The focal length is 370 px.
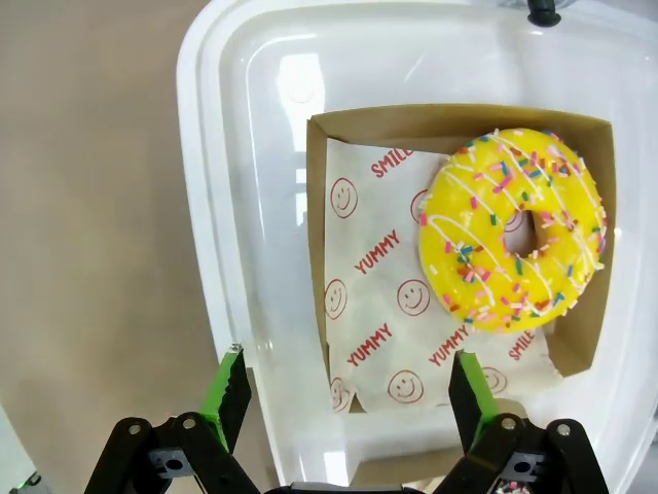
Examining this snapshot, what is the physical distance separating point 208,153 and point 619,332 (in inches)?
10.28

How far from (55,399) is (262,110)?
25.8 centimetres

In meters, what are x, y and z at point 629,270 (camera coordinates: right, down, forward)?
(0.185, 0.009, 0.176)

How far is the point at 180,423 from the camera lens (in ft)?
0.323

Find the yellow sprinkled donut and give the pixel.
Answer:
(511, 227)

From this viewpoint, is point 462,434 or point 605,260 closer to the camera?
point 462,434

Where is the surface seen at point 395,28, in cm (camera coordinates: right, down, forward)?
(2.9, -10.3, 14.5)

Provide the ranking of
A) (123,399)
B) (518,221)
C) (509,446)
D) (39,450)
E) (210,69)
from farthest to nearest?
1. (39,450)
2. (123,399)
3. (518,221)
4. (210,69)
5. (509,446)

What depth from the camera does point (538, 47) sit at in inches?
5.87

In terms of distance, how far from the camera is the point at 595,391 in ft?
0.653

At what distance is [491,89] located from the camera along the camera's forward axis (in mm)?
155

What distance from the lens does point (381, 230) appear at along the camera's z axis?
0.173 metres

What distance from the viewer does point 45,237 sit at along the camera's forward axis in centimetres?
18.2

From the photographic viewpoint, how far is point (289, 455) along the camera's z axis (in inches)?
7.84

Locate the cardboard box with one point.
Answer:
(451, 115)

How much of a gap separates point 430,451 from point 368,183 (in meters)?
0.163

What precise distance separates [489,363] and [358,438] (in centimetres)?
8.9

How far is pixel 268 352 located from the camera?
0.602 feet

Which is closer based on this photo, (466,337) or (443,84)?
(443,84)
